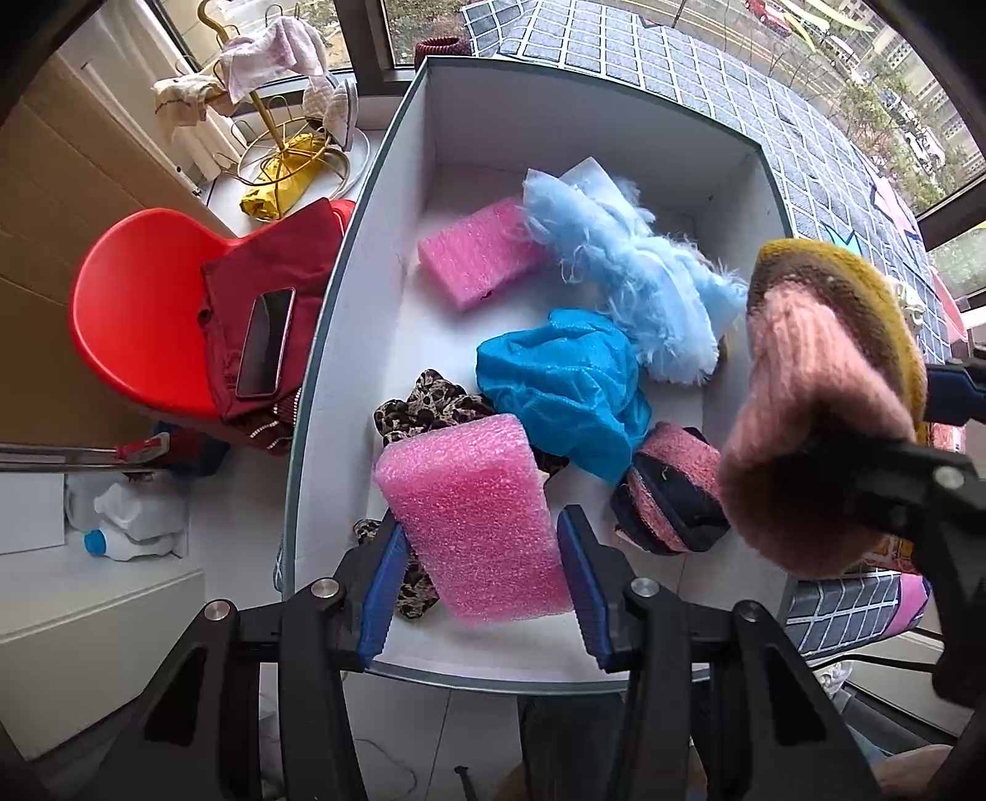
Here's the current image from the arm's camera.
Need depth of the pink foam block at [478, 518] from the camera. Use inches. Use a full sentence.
The distance from the camera to the pink foam block at [478, 518] is 4.0 inches.
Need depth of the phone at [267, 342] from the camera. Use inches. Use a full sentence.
The distance from the camera to the phone at [267, 342] is 17.5 inches.
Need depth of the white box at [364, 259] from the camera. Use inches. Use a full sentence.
The distance from the camera to the white box at [364, 259] is 5.4 inches.
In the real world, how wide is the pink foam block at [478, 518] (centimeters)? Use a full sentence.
A grasp on the pink foam block at [478, 518] requires a jaw opening of about 4.1 centimeters.
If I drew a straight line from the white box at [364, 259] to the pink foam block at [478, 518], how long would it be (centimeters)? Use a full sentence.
The distance of the white box at [364, 259] from the pink foam block at [478, 518] is about 10.9 centimeters.
